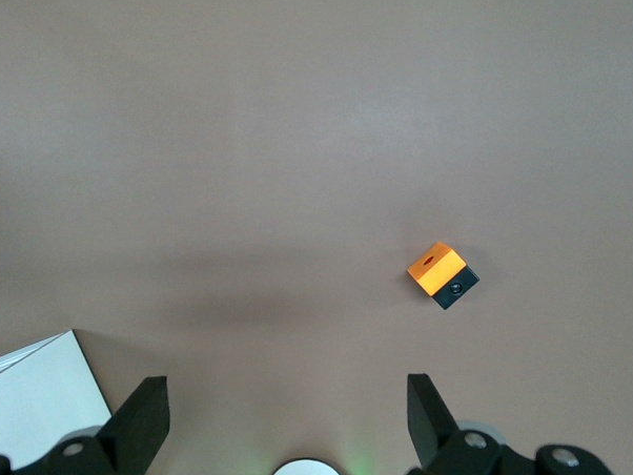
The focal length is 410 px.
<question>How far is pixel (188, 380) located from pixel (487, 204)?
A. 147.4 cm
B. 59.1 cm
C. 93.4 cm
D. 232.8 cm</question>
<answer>B.</answer>
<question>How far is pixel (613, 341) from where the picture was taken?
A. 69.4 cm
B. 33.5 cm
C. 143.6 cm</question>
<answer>A.</answer>
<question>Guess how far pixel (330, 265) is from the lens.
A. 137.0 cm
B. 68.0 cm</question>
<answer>B.</answer>
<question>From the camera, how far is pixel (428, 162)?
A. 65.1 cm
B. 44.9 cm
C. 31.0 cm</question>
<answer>A.</answer>
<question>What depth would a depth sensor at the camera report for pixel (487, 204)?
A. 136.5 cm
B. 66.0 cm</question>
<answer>B.</answer>
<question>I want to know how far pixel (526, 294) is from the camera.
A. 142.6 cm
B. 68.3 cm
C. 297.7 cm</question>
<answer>B.</answer>
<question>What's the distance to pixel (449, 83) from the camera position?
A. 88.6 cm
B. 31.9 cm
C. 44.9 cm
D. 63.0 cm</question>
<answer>D.</answer>
